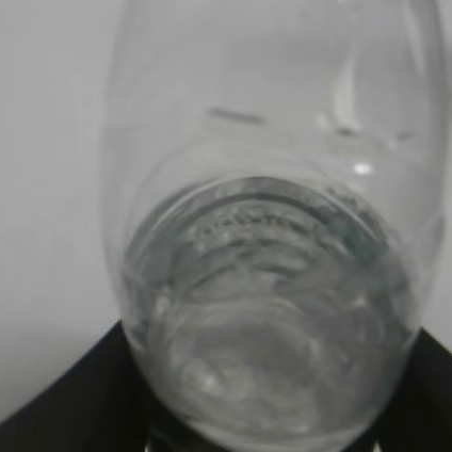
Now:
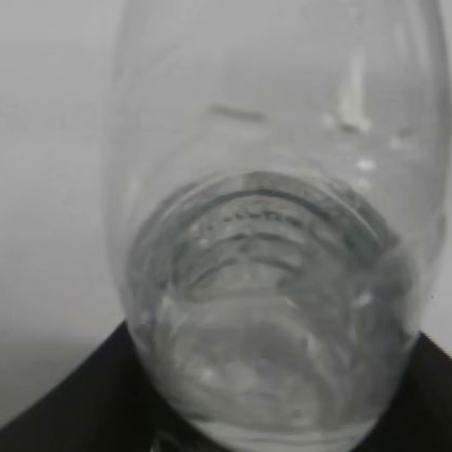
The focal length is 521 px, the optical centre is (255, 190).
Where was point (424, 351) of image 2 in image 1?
on the gripper
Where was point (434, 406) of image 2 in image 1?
on the gripper
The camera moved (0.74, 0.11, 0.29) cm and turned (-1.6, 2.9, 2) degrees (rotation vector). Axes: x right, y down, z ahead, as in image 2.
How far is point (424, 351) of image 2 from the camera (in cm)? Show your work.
Match in image 1: it moves with the camera, so can't triangulate
Depth by eye ≈ 9.3 cm
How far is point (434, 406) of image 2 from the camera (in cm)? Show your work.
Match in image 1: it moves with the camera, so can't triangulate
Depth by eye ≈ 7.7 cm
